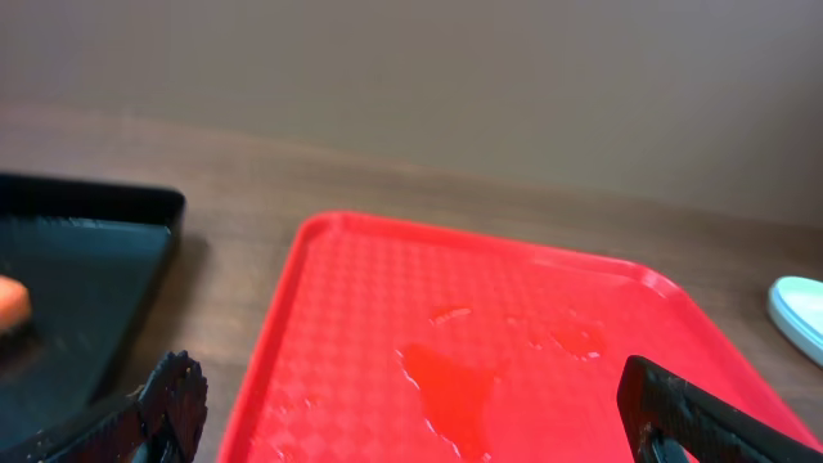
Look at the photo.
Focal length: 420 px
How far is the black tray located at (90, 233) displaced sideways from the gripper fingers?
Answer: Left 26.4 cm
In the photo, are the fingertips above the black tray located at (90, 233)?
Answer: No
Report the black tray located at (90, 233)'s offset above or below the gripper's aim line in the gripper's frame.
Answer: Down 7.8 cm
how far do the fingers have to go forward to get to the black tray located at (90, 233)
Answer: 23.3 cm
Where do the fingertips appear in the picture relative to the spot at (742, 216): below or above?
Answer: Below
